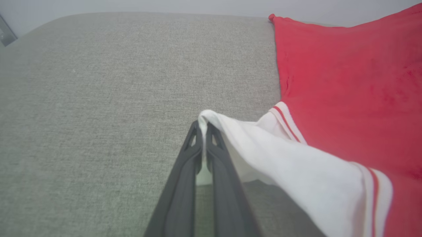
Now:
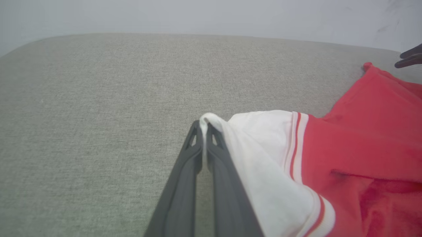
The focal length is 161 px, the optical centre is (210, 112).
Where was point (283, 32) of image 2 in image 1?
[311, 17]
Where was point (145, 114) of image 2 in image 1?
[179, 87]
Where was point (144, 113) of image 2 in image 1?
[178, 86]
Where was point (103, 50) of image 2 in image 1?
[130, 26]
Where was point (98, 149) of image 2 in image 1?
[134, 118]
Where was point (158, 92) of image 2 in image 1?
[190, 67]
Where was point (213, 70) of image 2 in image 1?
[245, 48]
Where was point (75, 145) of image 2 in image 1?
[110, 113]
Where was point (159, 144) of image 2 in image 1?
[196, 117]
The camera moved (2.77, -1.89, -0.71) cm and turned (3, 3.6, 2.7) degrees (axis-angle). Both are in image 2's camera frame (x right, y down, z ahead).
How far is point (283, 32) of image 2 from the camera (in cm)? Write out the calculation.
Same point in image 1: (311, 17)
Lens distortion: small
With the camera's turn undone = (311, 17) rotated by (-3, -3.6, -2.7) degrees = (291, 27)
Shift in x = 291 - 283 = 8 px, too small to triangulate
Estimated depth: about 56.7 cm
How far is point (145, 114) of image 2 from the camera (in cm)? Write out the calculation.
Same point in image 1: (179, 87)
Lens distortion: small
With the camera's turn undone = (179, 87) rotated by (-3, -3.6, -2.7) degrees = (168, 97)
Shift in x = 168 - 145 = 23 px
Pixels from centre = 168 - 210 = -42 px
Depth = (focal length * move right - pixels from centre * move ahead) / shift = (161 * 2.77 - (-42) * (-0.71)) / 23 = (445.97 - 29.82) / 23 = 416.15 / 23 = 18.1 cm
